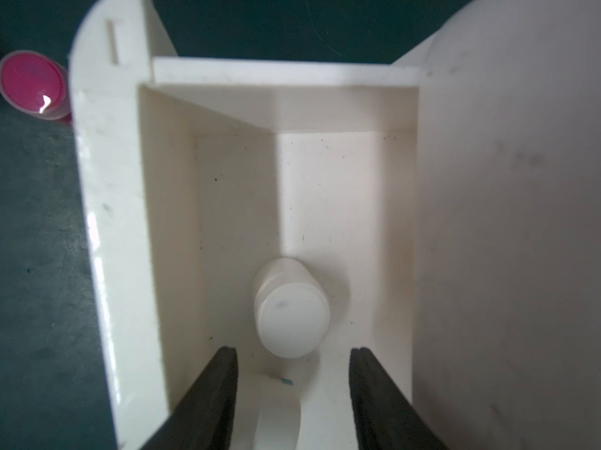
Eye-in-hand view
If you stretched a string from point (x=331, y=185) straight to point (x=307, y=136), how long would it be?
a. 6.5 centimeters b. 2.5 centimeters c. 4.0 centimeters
b.
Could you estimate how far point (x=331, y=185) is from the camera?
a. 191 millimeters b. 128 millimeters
b.
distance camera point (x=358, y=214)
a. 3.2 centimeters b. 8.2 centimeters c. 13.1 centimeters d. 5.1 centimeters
c.
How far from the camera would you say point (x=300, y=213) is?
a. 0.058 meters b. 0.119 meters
b.
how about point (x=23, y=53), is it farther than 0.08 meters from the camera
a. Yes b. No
a.
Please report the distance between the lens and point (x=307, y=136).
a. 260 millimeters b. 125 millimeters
b.
